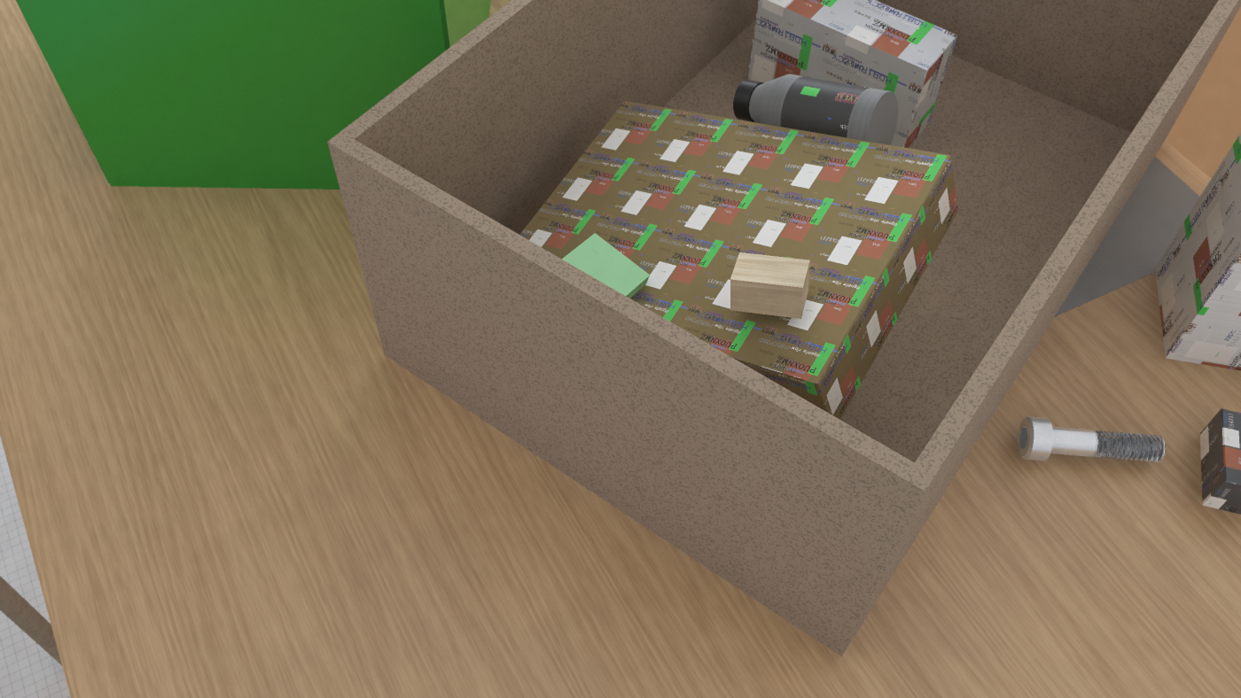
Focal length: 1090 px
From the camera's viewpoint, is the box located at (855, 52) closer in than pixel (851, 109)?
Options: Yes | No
No
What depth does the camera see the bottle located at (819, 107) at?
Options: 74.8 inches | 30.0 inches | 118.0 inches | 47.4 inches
30.0 inches
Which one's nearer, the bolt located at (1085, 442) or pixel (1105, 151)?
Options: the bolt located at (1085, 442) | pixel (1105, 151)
the bolt located at (1085, 442)
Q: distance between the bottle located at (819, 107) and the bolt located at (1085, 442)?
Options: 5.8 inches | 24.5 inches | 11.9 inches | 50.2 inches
11.9 inches
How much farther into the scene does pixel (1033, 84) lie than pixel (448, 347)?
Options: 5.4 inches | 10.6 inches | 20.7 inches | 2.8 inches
10.6 inches
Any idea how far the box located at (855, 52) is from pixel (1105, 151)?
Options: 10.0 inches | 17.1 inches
10.0 inches
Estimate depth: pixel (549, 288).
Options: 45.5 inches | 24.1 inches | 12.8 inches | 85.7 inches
24.1 inches
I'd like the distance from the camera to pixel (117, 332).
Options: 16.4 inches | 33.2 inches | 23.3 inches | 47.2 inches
33.2 inches
